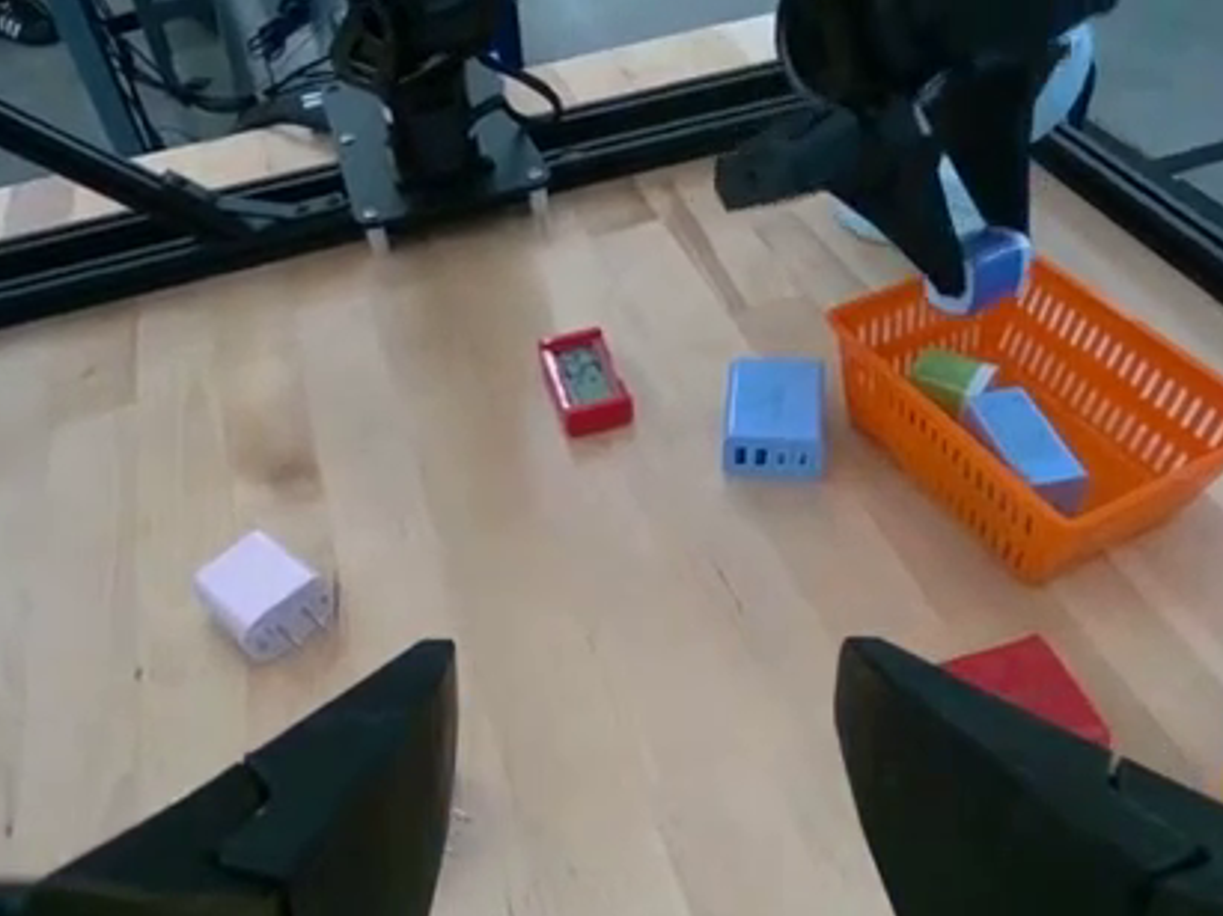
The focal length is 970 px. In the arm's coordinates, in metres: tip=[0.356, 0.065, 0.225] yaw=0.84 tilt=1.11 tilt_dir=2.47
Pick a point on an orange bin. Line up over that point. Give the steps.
Orange bin: pixel (1156, 420)
Spot straight below the gripper: below the image
Error right in the image ≈ 0.224 m
Error up in the image ≈ 0.259 m
Image right, in the arm's axes = (cos(yaw), sin(yaw)) = (cos(0.84), sin(0.84)) = (0.667, 0.745)
Image up, in the arm's axes = (-sin(yaw), cos(yaw)) = (-0.745, 0.667)
Move = error right × image right + error up × image up = 0.224 × (0.667, 0.745) + 0.259 × (-0.745, 0.667) = (-0.044, 0.340) m
Target = tip + move = (0.356, 0.065) + (-0.044, 0.340) = (0.312, 0.405) m
Distance to move = √((-0.044)² + 0.340²) = 0.343 m
Lined up before moving (within 0.02 m)? 0.343 ≥ 0.02, so no
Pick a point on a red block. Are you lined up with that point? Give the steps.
Red block: pixel (1019, 670)
Spot straight below the gripper: below the image
Error right in the image ≈ 0.128 m
Error up in the image ≈ 0.135 m
Image right, in the arm's axes = (cos(yaw), sin(yaw)) = (cos(0.84), sin(0.84)) = (0.667, 0.745)
Image up, in the arm's axes = (-sin(yaw), cos(yaw)) = (-0.745, 0.667)
Move = error right × image right + error up × image up = 0.128 × (0.667, 0.745) + 0.135 × (-0.745, 0.667) = (-0.015, 0.185) m
Target = tip + move = (0.356, 0.065) + (-0.015, 0.185) = (0.341, 0.250) m
Distance to move = √((-0.015)² + 0.185²) = 0.186 m
Lined up (within 0.02 m)? 0.186 ≥ 0.02, so no
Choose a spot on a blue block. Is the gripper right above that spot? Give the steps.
Blue block: pixel (772, 394)
Spot straight below the gripper: below the image
Error right in the image ≈ 0.061 m
Error up in the image ≈ 0.291 m
Image right, in the arm's axes = (cos(yaw), sin(yaw)) = (cos(0.84), sin(0.84)) = (0.667, 0.745)
Image up, in the arm's axes = (-sin(yaw), cos(yaw)) = (-0.745, 0.667)
Move = error right × image right + error up × image up = 0.061 × (0.667, 0.745) + 0.291 × (-0.745, 0.667) = (-0.176, 0.240) m
Target = tip + move = (0.356, 0.065) + (-0.176, 0.240) = (0.180, 0.305) m
Distance to move = √((-0.176)² + 0.240²) = 0.298 m
Lined up (within 0.02 m)? 0.298 ≥ 0.02, so no
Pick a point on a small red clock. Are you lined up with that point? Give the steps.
Small red clock: pixel (587, 391)
Spot straight below the gripper: below the image
Error right in the image ≈ -0.027 m
Error up in the image ≈ 0.318 m
Image right, in the arm's axes = (cos(yaw), sin(yaw)) = (cos(0.84), sin(0.84)) = (0.667, 0.745)
Image up, in the arm's axes = (-sin(yaw), cos(yaw)) = (-0.745, 0.667)
Move = error right × image right + error up × image up = -0.027 × (0.667, 0.745) + 0.318 × (-0.745, 0.667) = (-0.255, 0.192) m
Target = tip + move = (0.356, 0.065) + (-0.255, 0.192) = (0.101, 0.257) m
Distance to move = √((-0.255)² + 0.192²) = 0.319 m
Lined up (within 0.02 m)? 0.319 ≥ 0.02, so no
